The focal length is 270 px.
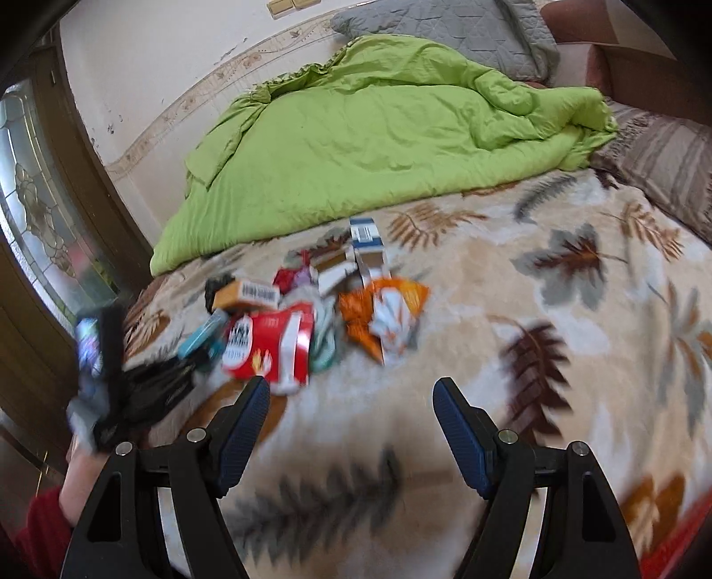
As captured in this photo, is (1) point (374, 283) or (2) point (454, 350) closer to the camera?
(2) point (454, 350)

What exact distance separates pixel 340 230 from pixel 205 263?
0.344 meters

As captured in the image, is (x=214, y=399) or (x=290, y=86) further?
(x=290, y=86)

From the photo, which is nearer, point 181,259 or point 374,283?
point 374,283

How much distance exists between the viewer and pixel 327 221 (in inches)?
20.54

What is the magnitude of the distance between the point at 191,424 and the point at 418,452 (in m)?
0.237

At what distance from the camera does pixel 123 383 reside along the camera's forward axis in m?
0.155

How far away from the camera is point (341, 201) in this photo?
1.609ft

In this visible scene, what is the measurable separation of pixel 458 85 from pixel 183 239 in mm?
792

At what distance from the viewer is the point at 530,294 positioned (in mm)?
219

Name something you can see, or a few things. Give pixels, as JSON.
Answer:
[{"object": "striped pillow", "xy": [668, 164]}, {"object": "grey pillow", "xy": [445, 31]}]

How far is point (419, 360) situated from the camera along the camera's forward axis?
0.215 m

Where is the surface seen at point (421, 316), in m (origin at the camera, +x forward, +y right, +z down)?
(0.249, 0.065, 0.008)

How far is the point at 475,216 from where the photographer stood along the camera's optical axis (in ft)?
1.139

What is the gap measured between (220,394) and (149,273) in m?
1.102

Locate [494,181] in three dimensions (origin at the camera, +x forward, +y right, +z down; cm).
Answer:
(40.4, 25.6, -22.6)

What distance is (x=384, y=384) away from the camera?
0.691ft

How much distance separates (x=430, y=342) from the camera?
0.224 meters
